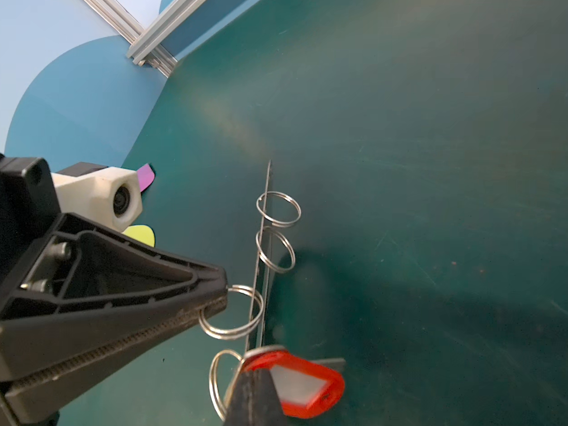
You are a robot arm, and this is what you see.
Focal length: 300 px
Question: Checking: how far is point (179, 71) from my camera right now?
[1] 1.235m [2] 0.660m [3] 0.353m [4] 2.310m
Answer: [2] 0.660m

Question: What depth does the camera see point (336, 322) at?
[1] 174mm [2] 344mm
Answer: [1] 174mm

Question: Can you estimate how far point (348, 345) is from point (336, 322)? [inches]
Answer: 0.5in

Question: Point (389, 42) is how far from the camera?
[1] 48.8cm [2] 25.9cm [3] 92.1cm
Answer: [2] 25.9cm

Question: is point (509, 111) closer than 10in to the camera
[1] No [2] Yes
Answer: [2] Yes

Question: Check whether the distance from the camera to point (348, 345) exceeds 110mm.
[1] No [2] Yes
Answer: [2] Yes

